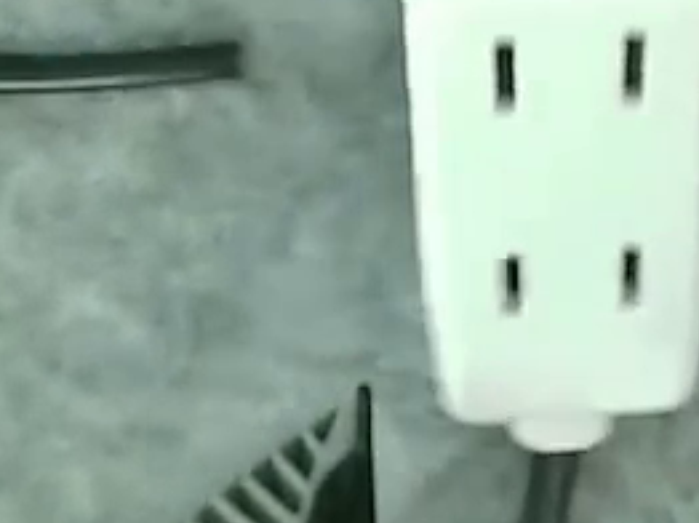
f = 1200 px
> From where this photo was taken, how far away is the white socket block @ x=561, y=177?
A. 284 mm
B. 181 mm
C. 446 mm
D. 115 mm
D
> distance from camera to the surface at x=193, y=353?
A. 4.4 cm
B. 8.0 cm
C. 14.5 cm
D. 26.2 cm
C
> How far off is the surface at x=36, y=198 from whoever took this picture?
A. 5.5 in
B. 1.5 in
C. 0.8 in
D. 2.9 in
A
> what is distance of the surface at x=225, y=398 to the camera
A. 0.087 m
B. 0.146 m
B
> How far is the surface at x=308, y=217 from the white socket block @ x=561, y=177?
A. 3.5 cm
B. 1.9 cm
A
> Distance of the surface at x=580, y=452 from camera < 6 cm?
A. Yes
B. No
B
